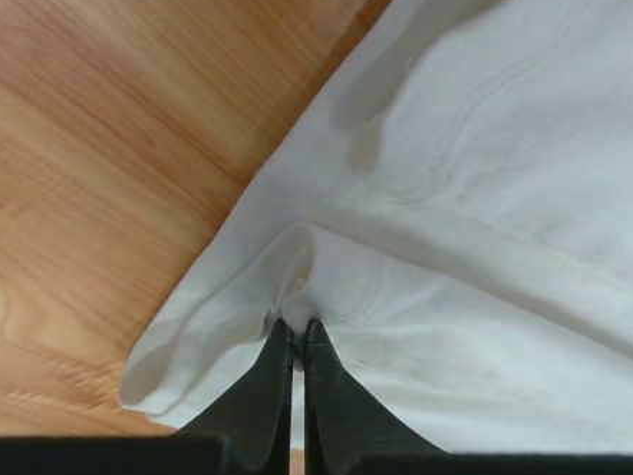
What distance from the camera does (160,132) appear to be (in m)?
0.113

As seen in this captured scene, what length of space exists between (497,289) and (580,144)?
0.045 metres

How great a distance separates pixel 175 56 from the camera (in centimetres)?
10.3

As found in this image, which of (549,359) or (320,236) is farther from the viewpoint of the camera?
(549,359)

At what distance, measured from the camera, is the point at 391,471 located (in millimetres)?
32

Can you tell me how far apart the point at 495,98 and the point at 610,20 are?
0.024m

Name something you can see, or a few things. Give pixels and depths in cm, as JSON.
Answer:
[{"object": "cloth", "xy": [524, 127], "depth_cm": 11.9}, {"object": "hem", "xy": [294, 327], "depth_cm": 14.0}]

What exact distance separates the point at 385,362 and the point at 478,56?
9.2 centimetres

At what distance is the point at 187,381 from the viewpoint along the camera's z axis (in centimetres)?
16.0

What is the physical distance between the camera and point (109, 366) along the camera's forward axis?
163 millimetres

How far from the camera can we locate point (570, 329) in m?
0.166

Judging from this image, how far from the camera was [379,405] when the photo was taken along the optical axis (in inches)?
3.57

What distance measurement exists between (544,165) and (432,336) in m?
0.056

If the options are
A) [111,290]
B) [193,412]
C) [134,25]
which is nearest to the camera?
[134,25]

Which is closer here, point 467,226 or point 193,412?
point 467,226

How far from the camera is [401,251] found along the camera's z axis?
13.9 centimetres

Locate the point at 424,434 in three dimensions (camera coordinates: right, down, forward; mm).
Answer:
(38, 69, 196)

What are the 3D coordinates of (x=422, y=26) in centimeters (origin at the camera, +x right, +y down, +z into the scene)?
(1.9, -3.8, 10.3)
